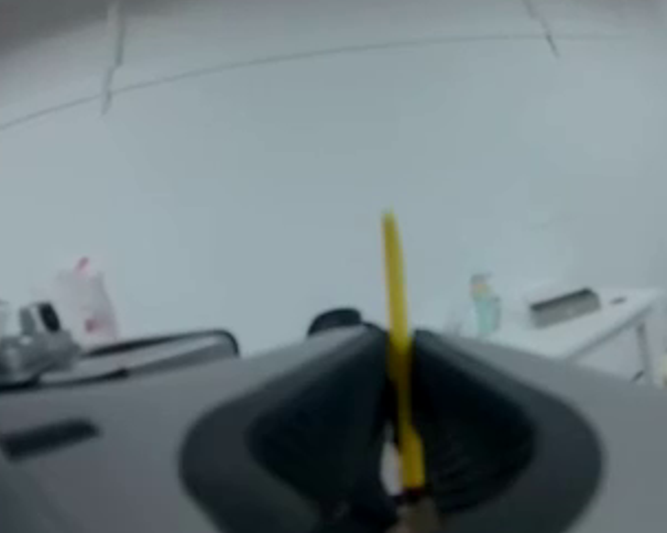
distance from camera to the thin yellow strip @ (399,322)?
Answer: Maybe 0.11 metres.
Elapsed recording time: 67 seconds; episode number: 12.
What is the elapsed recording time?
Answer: 67 seconds
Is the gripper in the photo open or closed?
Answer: The gripper is closed.
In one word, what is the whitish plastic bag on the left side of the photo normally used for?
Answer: Carrying
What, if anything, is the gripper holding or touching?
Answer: A thin yellow stick
